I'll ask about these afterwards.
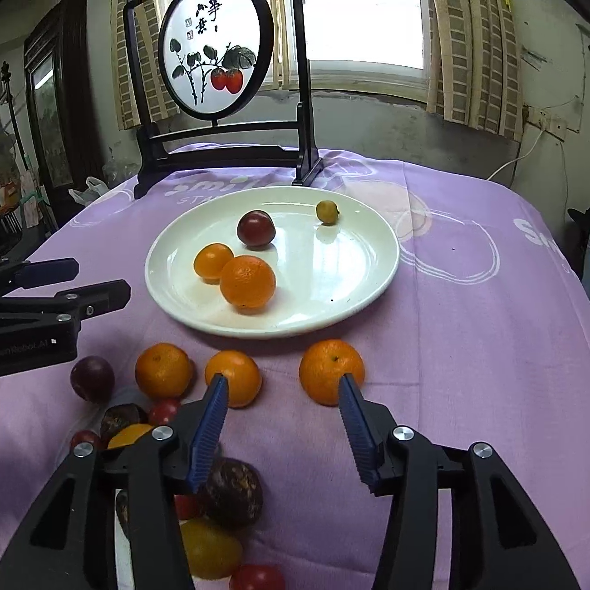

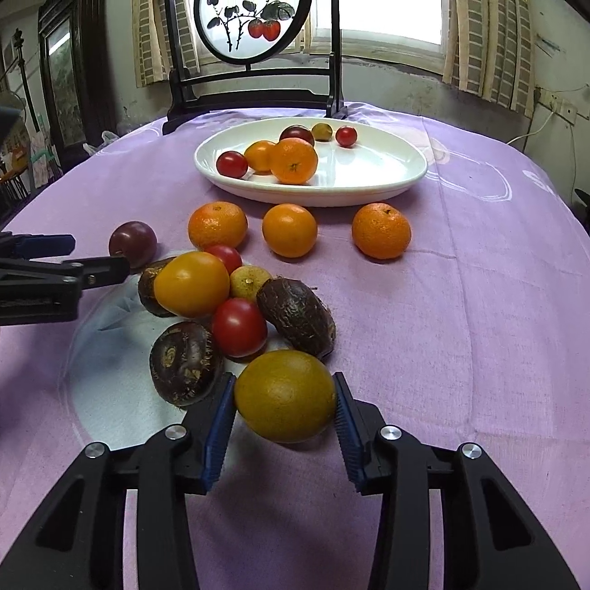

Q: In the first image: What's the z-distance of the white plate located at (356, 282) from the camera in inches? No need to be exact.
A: About 10 in
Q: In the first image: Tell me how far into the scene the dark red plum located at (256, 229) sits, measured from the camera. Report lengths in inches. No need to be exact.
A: About 11 in
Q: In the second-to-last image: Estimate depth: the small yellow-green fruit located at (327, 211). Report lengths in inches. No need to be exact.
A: About 12 in
